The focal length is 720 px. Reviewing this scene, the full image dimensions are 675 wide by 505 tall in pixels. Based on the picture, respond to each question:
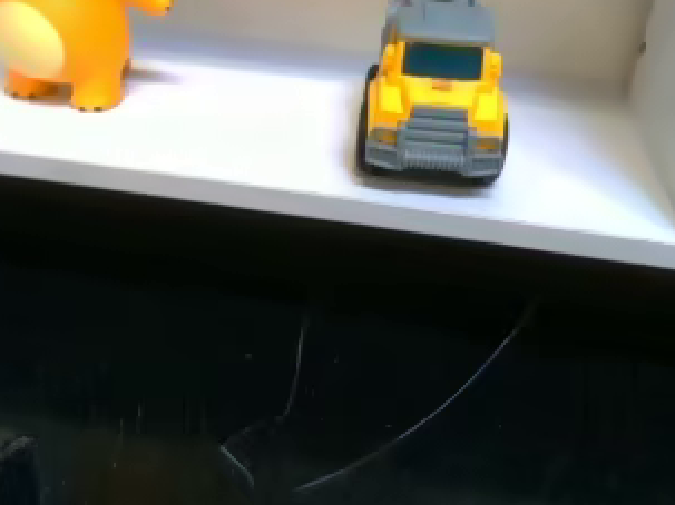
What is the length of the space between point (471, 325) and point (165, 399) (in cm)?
16.1

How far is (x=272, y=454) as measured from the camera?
0.984 feet

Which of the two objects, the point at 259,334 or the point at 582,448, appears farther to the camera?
the point at 259,334

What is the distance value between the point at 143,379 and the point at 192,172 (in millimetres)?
100

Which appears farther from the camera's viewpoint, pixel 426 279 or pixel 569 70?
pixel 569 70

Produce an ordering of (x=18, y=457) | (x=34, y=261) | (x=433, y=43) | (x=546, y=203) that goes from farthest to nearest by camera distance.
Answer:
(x=34, y=261) → (x=546, y=203) → (x=433, y=43) → (x=18, y=457)

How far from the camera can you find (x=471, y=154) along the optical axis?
0.950 feet

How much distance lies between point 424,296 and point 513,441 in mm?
110

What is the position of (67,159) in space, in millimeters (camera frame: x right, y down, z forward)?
(-118, -41, 317)

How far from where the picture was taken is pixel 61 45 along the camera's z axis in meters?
0.338

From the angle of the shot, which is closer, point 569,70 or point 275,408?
point 275,408

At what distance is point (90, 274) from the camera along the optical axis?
401mm

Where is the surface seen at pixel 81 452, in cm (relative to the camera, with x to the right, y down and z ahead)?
(-10.5, 8.3, 29.6)

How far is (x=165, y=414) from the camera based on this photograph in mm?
317

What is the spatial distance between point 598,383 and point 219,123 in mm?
225

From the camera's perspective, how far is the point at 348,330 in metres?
0.373

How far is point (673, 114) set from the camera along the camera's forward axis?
0.332 m

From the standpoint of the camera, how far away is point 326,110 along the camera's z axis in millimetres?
379

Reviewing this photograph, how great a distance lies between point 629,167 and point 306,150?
0.153m

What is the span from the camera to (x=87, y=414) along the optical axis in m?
0.315

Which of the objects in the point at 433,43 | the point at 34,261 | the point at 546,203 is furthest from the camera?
the point at 34,261

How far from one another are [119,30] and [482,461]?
263 mm

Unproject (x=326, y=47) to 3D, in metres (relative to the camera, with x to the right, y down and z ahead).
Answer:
(-0.007, -0.131, 0.466)
